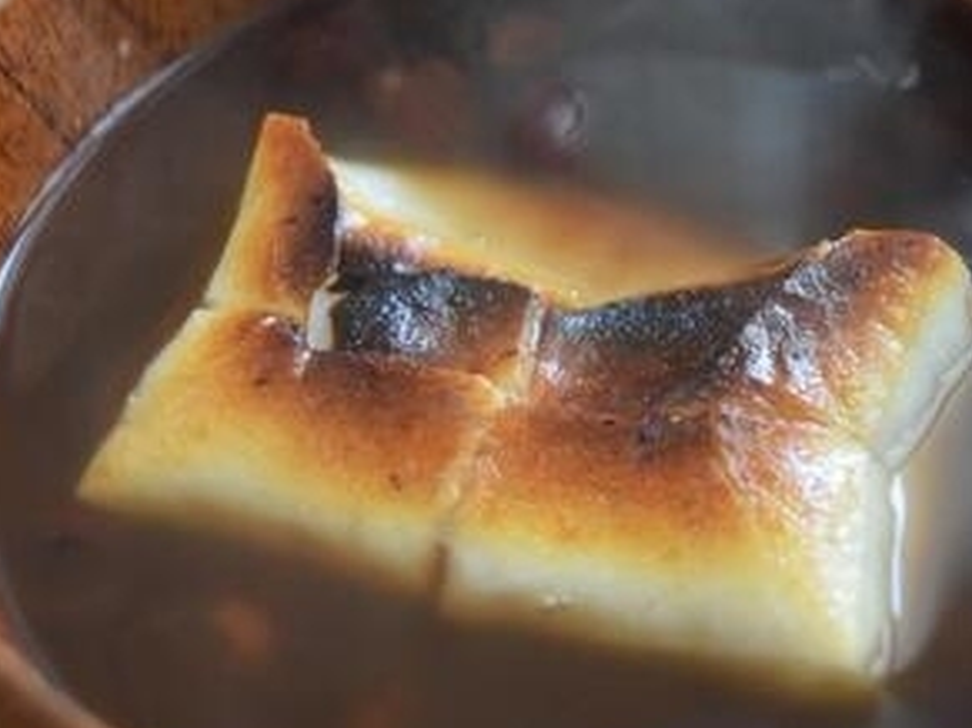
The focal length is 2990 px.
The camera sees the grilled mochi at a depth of 23 centimetres.
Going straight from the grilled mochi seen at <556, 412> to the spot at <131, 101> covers 6 centimetres.
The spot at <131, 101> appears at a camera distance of 26 centimetres.
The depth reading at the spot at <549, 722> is 22 centimetres.
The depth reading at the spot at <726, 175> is 26 centimetres.
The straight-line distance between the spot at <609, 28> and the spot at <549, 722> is 8 centimetres.
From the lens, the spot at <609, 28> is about 28 centimetres away.
